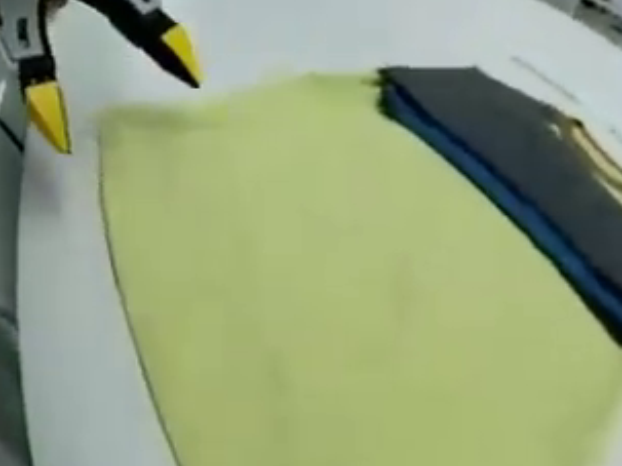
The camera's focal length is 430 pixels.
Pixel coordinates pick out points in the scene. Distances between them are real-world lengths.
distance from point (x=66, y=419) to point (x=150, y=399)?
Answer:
3.9 centimetres
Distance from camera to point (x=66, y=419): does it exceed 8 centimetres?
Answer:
Yes
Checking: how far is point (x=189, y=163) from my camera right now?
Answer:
27.1 centimetres
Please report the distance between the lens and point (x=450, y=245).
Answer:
23.5 centimetres
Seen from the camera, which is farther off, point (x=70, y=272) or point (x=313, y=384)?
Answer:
Point (x=70, y=272)
